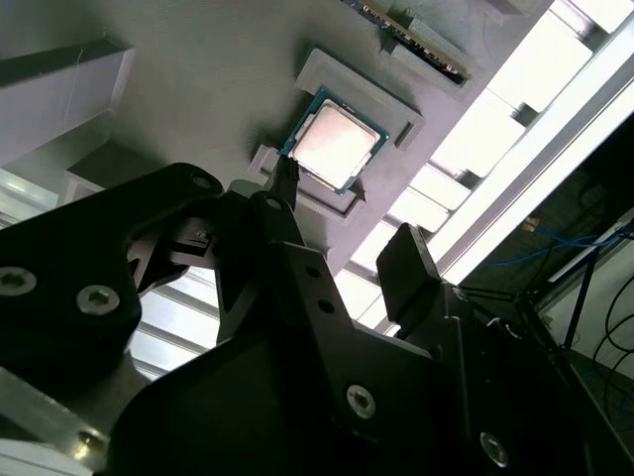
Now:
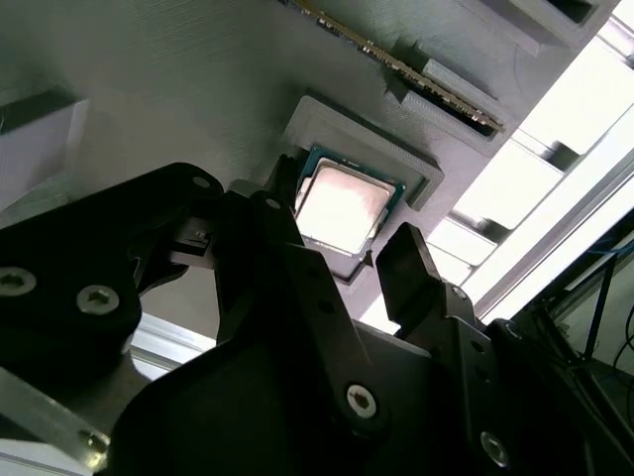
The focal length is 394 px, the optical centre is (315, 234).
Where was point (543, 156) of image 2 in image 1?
[511, 115]
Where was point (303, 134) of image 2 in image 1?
[312, 81]
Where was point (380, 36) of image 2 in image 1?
[378, 2]
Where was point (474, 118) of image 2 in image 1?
[448, 67]
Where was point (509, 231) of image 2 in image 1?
[481, 179]
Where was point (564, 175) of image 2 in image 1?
[526, 130]
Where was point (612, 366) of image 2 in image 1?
[592, 359]
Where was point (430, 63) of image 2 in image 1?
[414, 22]
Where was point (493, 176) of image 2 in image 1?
[468, 128]
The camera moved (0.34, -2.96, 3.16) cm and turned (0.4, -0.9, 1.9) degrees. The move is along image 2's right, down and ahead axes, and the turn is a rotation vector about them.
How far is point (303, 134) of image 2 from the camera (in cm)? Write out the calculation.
Same point in image 1: (312, 81)
Lens distortion: small
With the camera's turn undone = (312, 81) rotated by (-0.4, 0.9, -1.9) degrees = (313, 84)
Parallax in y = 84 - 134 = -50 px
Pixels from centre = 84 - 234 = -150 px
Depth = (focal length * move down - pixels from centre * move ahead) / parallax = (394 * (-2.96) - (-150) * 3.16) / (-50) = (-1166.24 - (-474)) / (-50) = -692.24 / (-50) = 13.8 cm
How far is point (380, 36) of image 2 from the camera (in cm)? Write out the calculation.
Same point in image 1: (378, 2)
Lens distortion: small
With the camera's turn undone = (378, 2) rotated by (-0.4, 0.9, -1.9) degrees = (376, 3)
Parallax in y = 3 - 36 = -33 px
Pixels from centre = 3 - 234 = -231 px
Depth = (focal length * move down - pixels from centre * move ahead) / parallax = (394 * (-2.96) - (-231) * 3.16) / (-33) = (-1166.24 - (-729.96)) / (-33) = -436.28 / (-33) = 13.2 cm
